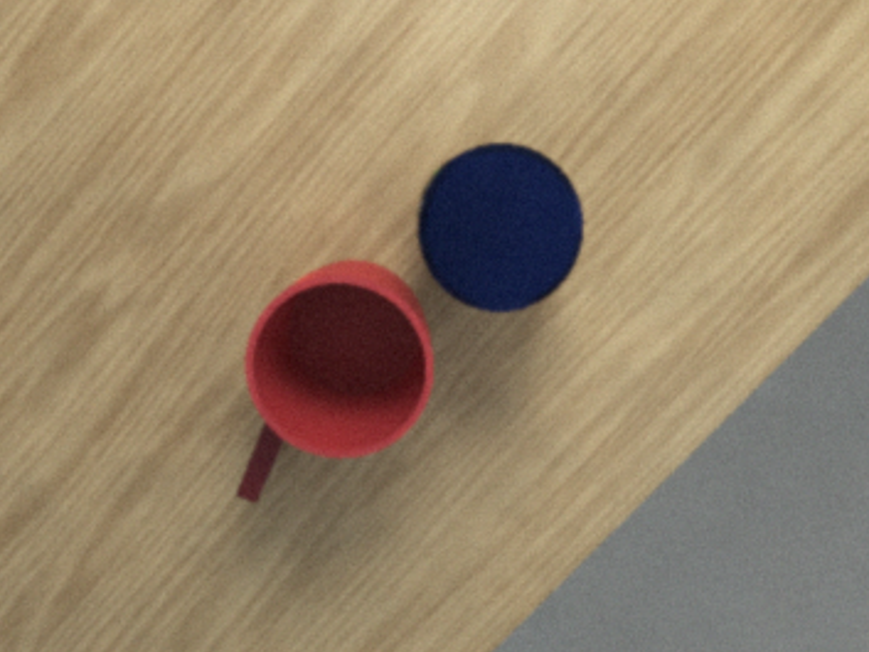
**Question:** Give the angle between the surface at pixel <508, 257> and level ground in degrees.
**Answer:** 0

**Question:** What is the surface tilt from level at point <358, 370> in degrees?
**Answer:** 0

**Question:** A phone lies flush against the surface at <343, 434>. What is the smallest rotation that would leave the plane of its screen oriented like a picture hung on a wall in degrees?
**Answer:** 1

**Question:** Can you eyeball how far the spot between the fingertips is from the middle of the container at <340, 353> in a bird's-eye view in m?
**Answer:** 0.043

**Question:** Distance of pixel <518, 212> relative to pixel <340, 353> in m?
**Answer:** 0.161

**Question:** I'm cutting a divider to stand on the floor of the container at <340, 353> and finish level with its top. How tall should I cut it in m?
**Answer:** 0.101

